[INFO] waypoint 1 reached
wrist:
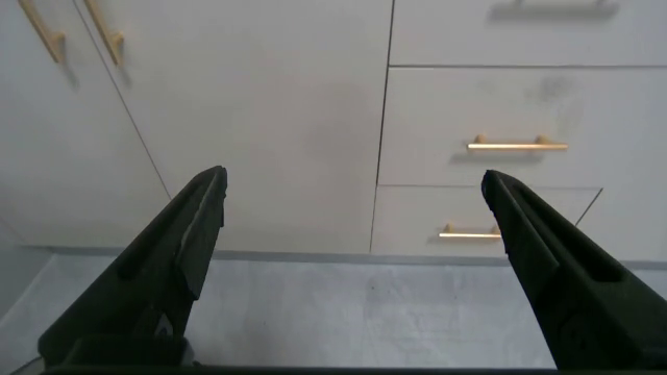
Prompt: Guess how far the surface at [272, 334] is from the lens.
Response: 26.7 inches.

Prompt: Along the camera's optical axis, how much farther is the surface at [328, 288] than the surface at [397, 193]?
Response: 6.4 inches.

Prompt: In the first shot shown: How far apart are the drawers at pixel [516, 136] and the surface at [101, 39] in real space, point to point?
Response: 21.9 inches.

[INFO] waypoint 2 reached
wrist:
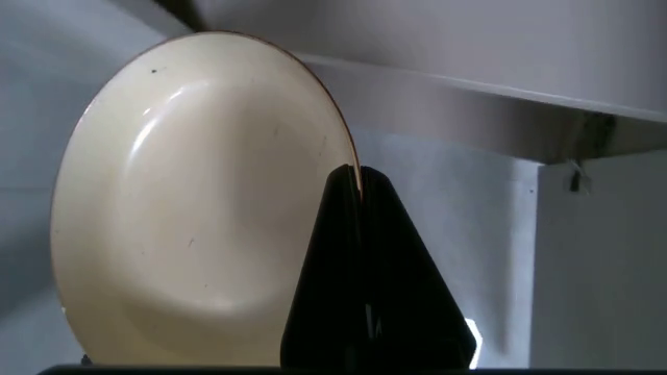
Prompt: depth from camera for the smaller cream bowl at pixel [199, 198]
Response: 7.2 inches.

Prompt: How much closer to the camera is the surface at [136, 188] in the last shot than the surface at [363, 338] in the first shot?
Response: 19.2 inches.

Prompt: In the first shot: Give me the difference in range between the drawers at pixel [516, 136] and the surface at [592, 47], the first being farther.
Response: 3.3 inches.

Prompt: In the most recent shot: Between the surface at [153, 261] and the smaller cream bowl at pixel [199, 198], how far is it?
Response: 1.6 inches.

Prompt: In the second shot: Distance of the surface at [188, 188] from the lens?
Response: 7.2 inches.

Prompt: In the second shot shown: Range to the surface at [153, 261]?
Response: 7.2 inches.

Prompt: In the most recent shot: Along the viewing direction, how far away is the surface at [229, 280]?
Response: 7.0 inches.

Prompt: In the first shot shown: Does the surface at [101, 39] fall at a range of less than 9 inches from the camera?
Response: No.

